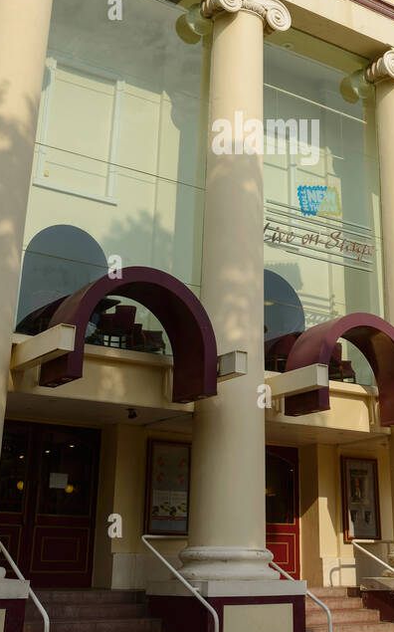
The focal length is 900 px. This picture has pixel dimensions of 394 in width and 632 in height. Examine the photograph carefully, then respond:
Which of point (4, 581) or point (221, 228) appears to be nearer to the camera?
point (4, 581)

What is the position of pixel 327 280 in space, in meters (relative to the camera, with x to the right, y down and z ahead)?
(2.45, -0.67, 16.77)

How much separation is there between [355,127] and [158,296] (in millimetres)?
7638

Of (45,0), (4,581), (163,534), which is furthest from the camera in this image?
(163,534)

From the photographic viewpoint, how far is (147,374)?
12934 mm

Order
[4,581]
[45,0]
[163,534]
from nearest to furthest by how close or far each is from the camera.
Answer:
[4,581] → [45,0] → [163,534]

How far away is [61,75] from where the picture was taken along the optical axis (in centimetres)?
1461

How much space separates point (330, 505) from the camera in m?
16.7

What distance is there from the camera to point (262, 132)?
13942mm

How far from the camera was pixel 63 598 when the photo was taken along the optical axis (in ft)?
41.6

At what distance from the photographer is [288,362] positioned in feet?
45.2

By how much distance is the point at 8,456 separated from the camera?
1409 centimetres

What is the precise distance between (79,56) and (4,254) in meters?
5.09

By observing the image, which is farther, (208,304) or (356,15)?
(356,15)

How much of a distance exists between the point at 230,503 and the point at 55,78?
7235 mm

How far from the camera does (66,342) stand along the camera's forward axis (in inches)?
421

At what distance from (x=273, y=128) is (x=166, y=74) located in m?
2.50

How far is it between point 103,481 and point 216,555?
118 inches

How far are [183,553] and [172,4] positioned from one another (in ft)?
29.2

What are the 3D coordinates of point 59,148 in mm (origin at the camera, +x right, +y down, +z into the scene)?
(-2177, -2640, 14143)

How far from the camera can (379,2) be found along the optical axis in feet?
53.3

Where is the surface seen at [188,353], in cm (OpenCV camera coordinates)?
(-10, 48, 1215)
